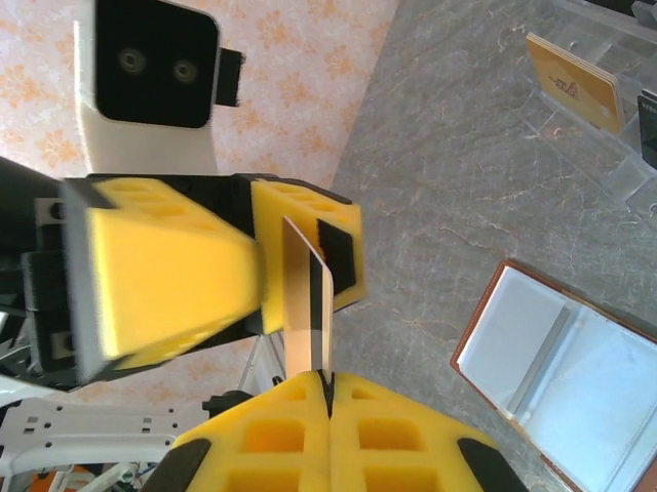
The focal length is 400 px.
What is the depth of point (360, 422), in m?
0.069
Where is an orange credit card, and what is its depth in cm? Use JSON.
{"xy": [309, 297], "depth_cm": 9.6}
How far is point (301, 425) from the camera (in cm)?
7.0
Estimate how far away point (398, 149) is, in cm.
51.4
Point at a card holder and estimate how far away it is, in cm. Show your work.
Pixel: (575, 380)
Endpoints: (535, 445), (601, 310)
Size in pixels = √((601 - 535)² + (445 - 310)²) = 150 px
Actual size ≈ 10.0 cm
Depth = focal length · actual size / size in pixels = 400 · 10.0 / 150 = 26.7 cm
